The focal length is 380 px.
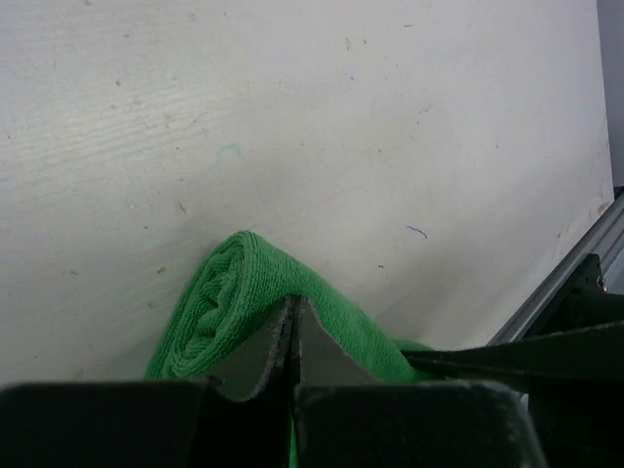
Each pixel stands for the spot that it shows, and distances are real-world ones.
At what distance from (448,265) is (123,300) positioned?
23.4 cm

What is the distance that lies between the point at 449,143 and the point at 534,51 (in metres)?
0.186

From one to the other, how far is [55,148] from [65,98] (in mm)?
20

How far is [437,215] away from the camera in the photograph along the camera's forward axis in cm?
29.0

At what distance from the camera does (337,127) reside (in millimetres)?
227

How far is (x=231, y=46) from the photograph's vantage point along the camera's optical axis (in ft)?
0.606

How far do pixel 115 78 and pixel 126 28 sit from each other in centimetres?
2.2

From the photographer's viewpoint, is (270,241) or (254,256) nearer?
(254,256)

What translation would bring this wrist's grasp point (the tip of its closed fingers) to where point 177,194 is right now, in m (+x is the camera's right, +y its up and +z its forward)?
(-0.055, 0.044, 0.023)

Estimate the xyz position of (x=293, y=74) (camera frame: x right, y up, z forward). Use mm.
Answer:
(-13, 89, 207)

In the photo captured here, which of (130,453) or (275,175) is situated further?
(275,175)

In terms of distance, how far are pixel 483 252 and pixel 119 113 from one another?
0.294 m

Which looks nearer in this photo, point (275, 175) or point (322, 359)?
point (322, 359)

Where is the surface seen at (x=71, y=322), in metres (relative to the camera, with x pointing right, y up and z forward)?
(-0.097, -0.033, 0.148)

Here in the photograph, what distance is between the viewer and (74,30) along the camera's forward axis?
14.6 cm

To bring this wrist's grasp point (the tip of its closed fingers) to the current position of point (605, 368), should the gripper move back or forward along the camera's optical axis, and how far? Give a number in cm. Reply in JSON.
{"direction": "back", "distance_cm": 1.9}

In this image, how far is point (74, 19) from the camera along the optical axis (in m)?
0.146

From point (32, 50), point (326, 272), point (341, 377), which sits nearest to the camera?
point (341, 377)

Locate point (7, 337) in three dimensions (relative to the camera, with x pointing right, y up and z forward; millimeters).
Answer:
(-112, -36, 136)

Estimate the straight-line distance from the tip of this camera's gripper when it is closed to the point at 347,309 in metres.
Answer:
0.025

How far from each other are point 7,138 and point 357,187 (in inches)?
6.73

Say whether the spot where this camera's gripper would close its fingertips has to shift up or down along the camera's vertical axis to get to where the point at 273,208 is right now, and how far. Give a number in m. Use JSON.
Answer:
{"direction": "up", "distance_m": 0.040}

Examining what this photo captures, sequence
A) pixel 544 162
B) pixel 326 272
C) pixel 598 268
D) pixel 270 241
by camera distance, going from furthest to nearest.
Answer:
pixel 598 268, pixel 544 162, pixel 326 272, pixel 270 241

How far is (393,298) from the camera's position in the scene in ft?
0.861

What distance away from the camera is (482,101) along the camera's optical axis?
0.324 m

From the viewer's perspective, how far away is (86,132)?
14.9 cm

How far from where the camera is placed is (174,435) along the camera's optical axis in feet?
0.100
